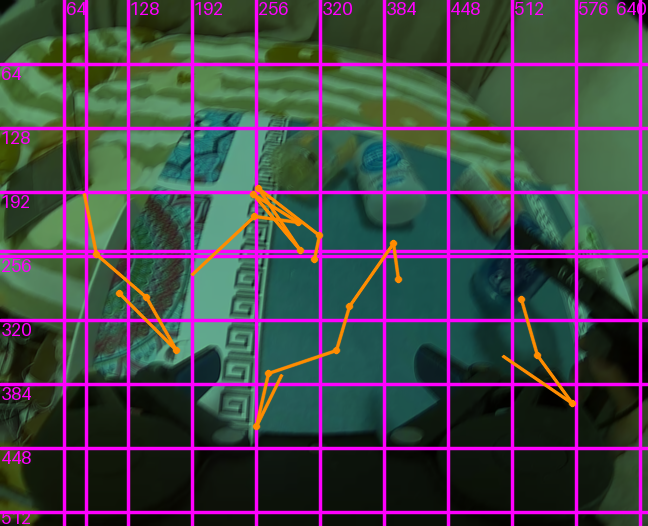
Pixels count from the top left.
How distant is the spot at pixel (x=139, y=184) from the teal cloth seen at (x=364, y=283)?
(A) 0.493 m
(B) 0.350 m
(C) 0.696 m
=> A
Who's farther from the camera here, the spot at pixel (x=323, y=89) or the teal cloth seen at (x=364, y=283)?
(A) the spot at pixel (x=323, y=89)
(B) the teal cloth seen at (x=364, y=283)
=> A
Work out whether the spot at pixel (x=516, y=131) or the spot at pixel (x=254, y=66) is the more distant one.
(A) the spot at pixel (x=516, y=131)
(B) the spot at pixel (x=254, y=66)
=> A
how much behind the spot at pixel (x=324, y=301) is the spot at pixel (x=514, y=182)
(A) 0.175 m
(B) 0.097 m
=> A
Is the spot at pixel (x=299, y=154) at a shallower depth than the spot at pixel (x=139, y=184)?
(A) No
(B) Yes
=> B
